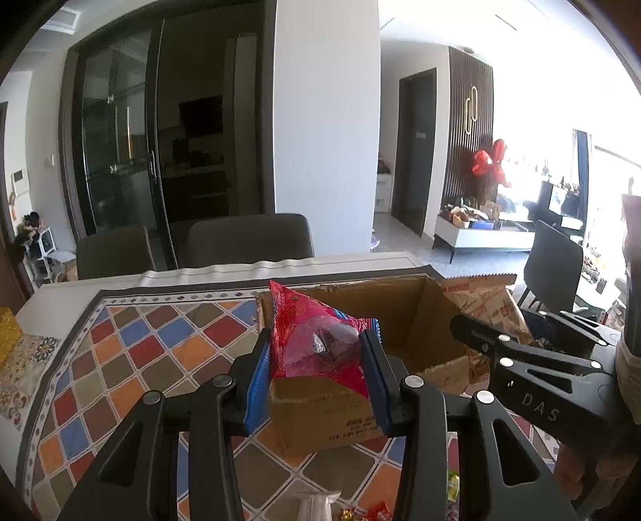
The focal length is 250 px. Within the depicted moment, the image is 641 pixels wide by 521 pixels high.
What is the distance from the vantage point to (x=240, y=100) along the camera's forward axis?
3.764 ft

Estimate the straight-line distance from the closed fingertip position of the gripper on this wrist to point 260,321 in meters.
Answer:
0.127

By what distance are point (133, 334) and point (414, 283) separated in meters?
0.532

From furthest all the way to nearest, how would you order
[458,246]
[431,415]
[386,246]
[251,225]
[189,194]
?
[189,194] > [386,246] > [458,246] > [251,225] > [431,415]

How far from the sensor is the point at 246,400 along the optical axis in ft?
0.225

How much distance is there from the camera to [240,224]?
0.670 m

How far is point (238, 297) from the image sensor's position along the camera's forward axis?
52.7 cm

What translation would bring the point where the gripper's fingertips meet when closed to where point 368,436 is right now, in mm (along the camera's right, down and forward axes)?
(60, 159, 110)

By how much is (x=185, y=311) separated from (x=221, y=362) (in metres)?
0.177

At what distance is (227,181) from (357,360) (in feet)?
5.337

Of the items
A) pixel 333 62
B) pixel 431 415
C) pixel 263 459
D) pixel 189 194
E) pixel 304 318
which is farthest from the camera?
pixel 189 194

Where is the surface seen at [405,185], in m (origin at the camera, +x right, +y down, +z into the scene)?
(1.270, -1.258, 3.239)

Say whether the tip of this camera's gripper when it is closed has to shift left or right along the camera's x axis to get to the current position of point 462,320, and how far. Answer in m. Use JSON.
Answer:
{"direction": "right", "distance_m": 0.094}

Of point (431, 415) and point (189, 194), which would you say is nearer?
point (431, 415)

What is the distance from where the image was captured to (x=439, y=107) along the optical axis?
195.4 cm

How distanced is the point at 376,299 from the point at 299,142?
3.761 ft

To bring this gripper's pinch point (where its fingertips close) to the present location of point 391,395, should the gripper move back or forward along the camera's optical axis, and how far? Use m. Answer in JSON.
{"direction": "back", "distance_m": 0.060}

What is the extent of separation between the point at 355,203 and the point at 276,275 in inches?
38.19

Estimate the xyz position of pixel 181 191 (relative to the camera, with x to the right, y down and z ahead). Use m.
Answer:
(-1.812, -1.077, 2.799)

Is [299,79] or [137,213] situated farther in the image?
[137,213]

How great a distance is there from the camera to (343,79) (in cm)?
103.4

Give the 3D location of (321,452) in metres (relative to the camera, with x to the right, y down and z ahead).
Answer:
(0.005, 0.221, 0.245)

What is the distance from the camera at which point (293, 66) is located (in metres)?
0.953

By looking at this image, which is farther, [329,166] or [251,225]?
[329,166]

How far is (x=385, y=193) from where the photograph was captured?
341.0 centimetres

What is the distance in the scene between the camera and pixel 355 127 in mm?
1192

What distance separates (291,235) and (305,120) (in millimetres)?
819
